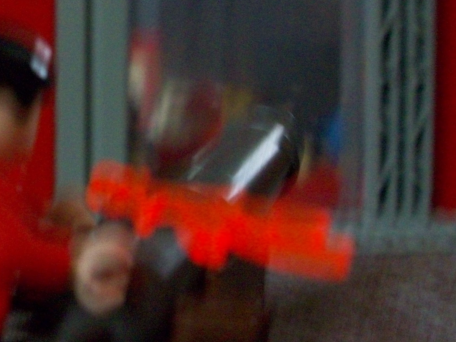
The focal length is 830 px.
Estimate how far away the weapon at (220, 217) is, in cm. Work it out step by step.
Edge pixels: (85, 197), (353, 258)
True size: about 2.6 cm
Size in pixels = sqrt((353 - 85)^2 + (258 - 197)^2) = 275 px
Distance = focal length * true size / size in pixels = 830 * 2.6 / 275 = 7.8 cm
